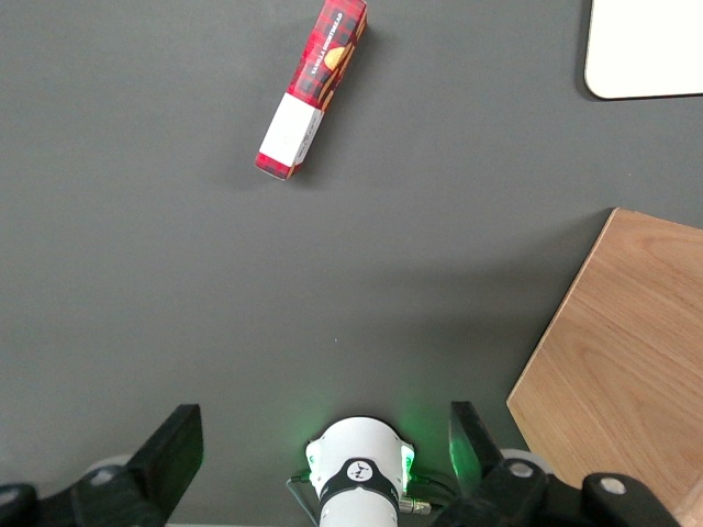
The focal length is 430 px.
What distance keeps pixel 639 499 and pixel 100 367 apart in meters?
0.796

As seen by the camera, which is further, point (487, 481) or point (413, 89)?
point (413, 89)

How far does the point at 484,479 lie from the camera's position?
10.2 cm

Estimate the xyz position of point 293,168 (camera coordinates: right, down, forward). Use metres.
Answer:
(-0.076, -0.126, 0.530)

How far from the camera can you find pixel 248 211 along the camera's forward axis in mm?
619

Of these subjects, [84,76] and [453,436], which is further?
[84,76]

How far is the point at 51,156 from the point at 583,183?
29.63 inches

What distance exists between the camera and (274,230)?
627 mm

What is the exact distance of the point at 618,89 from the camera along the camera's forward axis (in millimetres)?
555

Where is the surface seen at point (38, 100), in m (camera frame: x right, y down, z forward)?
(-0.428, -0.229, 0.575)

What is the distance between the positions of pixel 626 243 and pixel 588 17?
28.9cm

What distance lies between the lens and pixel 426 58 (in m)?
0.548

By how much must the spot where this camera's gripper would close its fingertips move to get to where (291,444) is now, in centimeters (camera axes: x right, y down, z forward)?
(-9.9, 25.7, 58.9)

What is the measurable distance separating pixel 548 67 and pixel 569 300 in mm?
326

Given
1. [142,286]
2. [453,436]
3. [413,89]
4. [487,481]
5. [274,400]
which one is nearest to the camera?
[487,481]

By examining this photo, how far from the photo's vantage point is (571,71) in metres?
0.550

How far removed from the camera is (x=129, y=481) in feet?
0.337

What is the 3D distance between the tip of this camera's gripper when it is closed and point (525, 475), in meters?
0.083

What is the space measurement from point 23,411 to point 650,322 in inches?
38.04

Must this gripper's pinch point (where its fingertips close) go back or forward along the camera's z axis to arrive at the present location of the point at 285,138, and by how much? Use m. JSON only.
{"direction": "forward", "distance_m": 0.329}

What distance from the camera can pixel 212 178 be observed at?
23.79 inches

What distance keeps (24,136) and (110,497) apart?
0.683m

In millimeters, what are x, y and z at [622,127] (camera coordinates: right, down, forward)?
(361, -191, 570)

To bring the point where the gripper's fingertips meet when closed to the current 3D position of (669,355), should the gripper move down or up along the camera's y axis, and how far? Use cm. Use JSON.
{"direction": "down", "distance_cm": 3.4}

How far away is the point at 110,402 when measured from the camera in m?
0.732

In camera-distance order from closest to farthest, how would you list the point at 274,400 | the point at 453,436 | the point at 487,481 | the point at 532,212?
the point at 487,481 → the point at 453,436 → the point at 532,212 → the point at 274,400

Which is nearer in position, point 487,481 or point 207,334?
point 487,481
